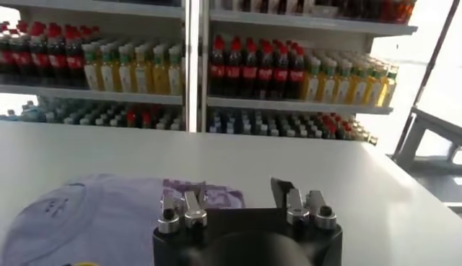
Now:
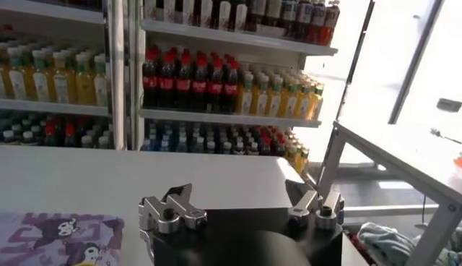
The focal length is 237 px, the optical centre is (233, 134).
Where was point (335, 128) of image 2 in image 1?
[412, 114]
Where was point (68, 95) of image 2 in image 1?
[147, 86]
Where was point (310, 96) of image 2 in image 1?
[382, 81]
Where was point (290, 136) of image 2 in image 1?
[354, 124]
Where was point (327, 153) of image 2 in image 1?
[400, 143]
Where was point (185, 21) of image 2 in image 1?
[253, 8]
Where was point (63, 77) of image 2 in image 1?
[142, 69]
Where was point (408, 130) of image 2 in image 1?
out of view
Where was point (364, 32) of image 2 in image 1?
[456, 4]
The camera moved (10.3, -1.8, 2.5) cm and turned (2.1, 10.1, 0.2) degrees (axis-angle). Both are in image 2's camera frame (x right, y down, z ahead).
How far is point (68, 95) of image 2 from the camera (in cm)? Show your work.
In image 1: (147, 86)
Lens distortion: small
Corrected for the turn = (147, 86) rotated by (-2.1, -10.1, -0.2) degrees = (97, 92)
Disparity in x = 97 − 68 = 29 px
Pixels from centre = 97 − 233 = -136 px
Depth = (focal length × move right − pixels from centre × move ahead) ÷ disparity = (237 × 10.3 − (-136) × 2.5) ÷ 29 = (2441.1 − (-340)) ÷ 29 = 2781.1 ÷ 29 = 95.9 cm
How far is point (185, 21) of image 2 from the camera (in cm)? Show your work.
In image 1: (253, 8)
Lens distortion: small
Corrected for the turn = (253, 8) rotated by (-2.1, -10.1, -0.2) degrees = (211, 19)
Disparity in x = 211 − 185 = 26 px
Pixels from centre = 211 − 233 = -22 px
Depth = (focal length × move right − pixels from centre × move ahead) ÷ disparity = (237 × 10.3 − (-22) × 2.5) ÷ 26 = (2441.1 − (-55)) ÷ 26 = 2496.1 ÷ 26 = 96.0 cm
